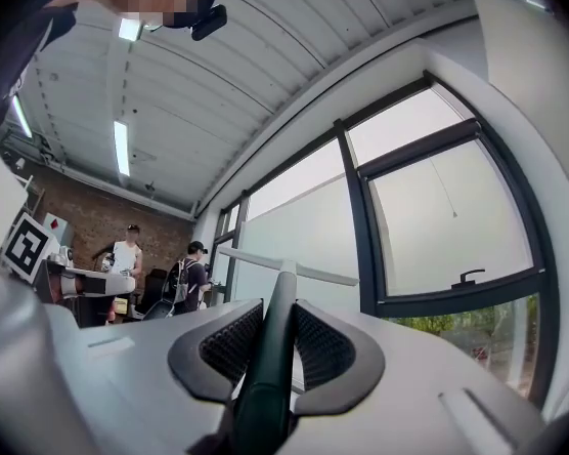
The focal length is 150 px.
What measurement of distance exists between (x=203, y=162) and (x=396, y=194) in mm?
2554

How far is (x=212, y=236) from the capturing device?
265.9 centimetres

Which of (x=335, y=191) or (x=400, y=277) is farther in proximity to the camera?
(x=335, y=191)

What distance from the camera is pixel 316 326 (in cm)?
7.2

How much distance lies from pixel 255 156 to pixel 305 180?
0.761 meters

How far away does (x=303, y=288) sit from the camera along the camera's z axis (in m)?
1.068

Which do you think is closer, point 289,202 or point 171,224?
point 289,202

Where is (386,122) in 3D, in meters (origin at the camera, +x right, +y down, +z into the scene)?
(0.808, -0.830, 0.960)

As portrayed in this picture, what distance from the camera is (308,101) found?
1.174 metres

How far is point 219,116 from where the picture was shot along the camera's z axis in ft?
4.937

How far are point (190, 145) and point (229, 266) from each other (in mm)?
1799

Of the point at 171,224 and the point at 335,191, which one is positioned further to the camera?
the point at 171,224

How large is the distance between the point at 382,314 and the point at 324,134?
1.540 m

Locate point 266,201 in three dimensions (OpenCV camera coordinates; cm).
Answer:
(-22.5, -32.9, 192.5)

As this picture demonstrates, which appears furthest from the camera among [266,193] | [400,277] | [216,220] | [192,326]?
[216,220]

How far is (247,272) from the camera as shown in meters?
1.701

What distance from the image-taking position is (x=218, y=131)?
170.4 centimetres

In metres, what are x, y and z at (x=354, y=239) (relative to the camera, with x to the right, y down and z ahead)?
(0.431, 0.072, 0.906)

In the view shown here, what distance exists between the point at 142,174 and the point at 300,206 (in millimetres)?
3222

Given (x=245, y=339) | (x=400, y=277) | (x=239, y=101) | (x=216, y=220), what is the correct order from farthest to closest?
(x=216, y=220)
(x=239, y=101)
(x=400, y=277)
(x=245, y=339)

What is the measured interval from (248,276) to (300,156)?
144.2 centimetres

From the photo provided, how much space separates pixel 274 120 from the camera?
139.4 centimetres

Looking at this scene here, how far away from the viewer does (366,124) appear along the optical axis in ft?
3.616
